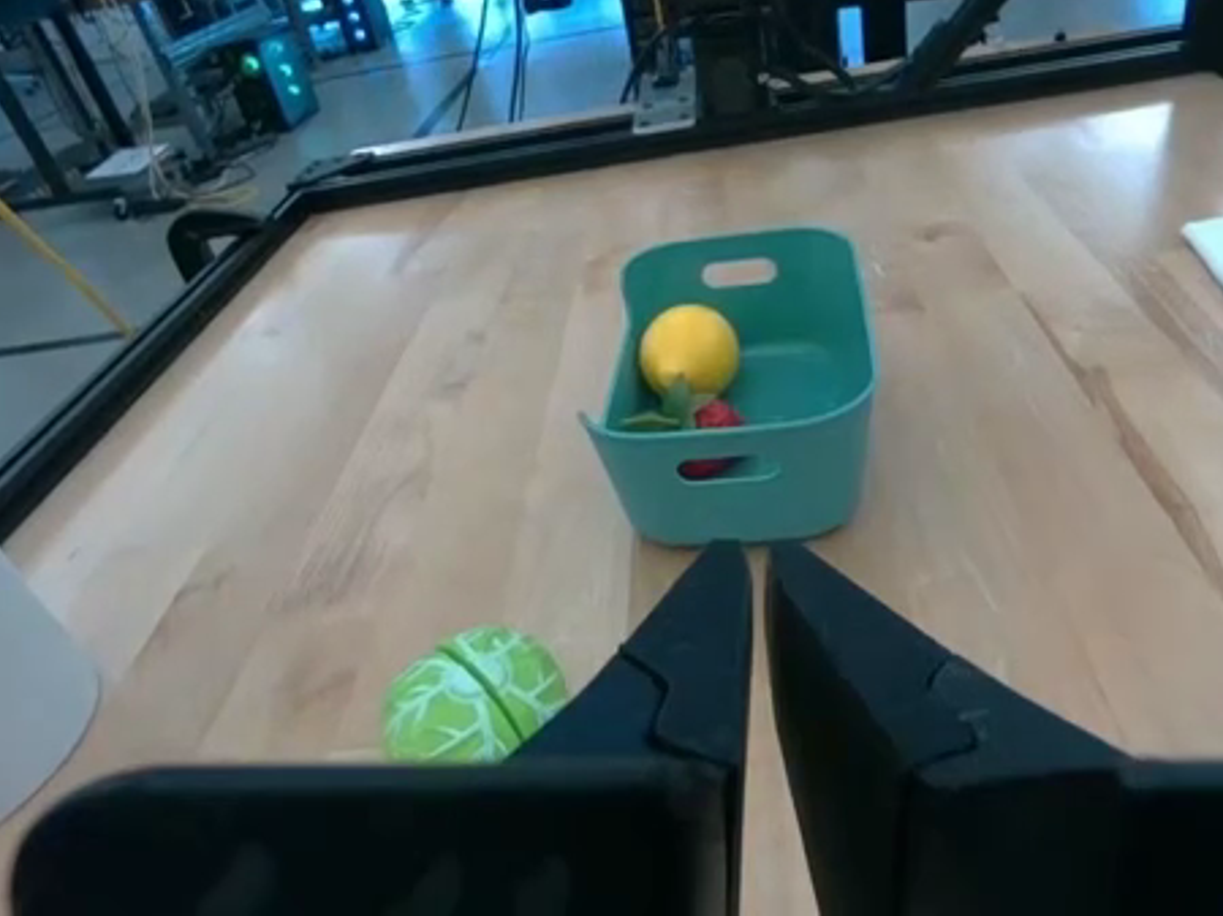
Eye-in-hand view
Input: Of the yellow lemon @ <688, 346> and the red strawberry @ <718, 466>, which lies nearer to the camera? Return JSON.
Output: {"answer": "red strawberry"}
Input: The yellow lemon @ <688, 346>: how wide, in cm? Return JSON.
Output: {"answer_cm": 4.3}
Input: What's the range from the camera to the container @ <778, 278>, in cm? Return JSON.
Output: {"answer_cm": 40.5}
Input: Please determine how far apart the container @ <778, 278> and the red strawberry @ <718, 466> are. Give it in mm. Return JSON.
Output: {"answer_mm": 136}
